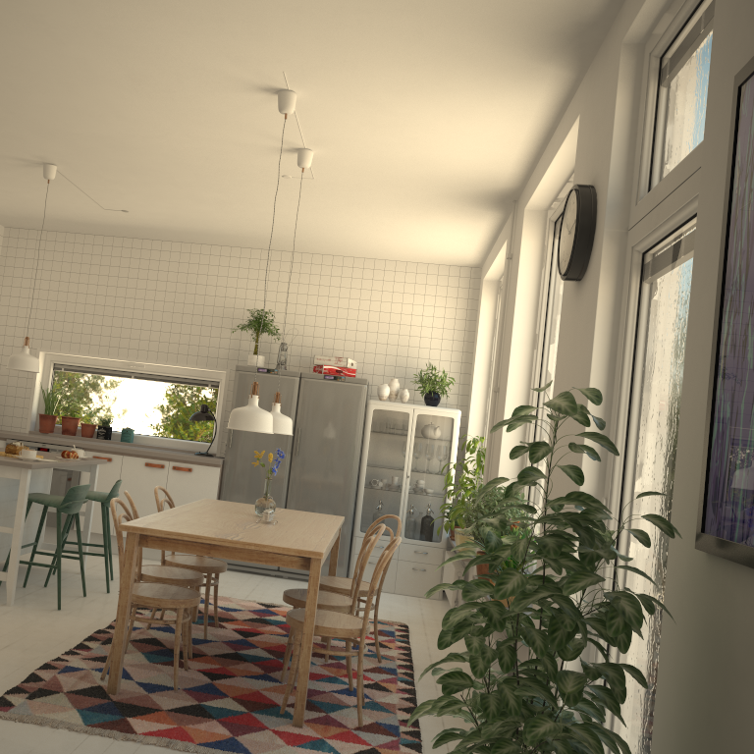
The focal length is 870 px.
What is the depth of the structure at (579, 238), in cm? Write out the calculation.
Endpoints: (584, 185), (570, 280)
Real span ≈ 37.1 cm
Span in the image = √((584 − 570)² + (280 − 185)²) = 96 px
Distance from the camera = focal length × real span ÷ span in the image = 870 × 37.1 ÷ 96 = 336.2 cm
